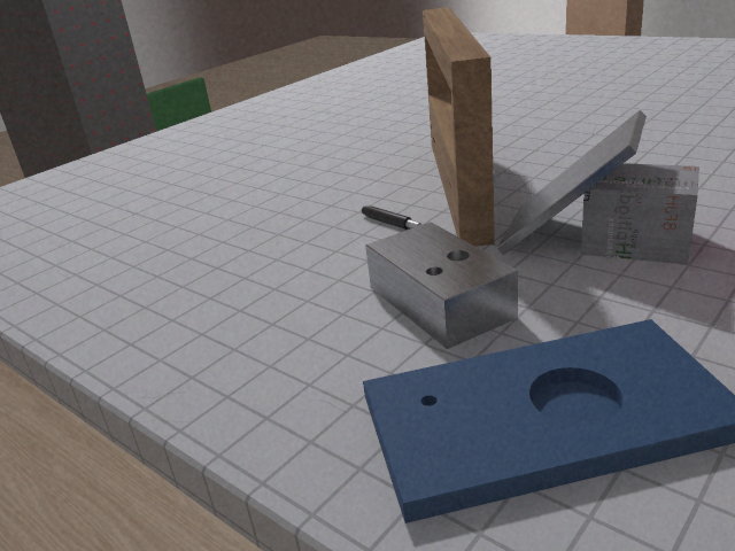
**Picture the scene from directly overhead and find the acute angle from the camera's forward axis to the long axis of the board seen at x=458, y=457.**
approx. 82°

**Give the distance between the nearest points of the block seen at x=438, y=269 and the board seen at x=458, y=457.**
approx. 2.2 cm

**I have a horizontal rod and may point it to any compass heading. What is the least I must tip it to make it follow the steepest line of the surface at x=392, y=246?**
approx. 0°

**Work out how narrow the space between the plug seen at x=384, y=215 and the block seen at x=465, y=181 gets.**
approx. 2.1 cm

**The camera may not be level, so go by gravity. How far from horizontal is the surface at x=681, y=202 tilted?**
approx. 90°

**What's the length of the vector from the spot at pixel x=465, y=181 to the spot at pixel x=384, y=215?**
approx. 7.8 cm

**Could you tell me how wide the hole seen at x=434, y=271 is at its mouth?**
approx. 0.9 cm

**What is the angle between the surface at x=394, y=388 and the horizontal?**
approx. 0°

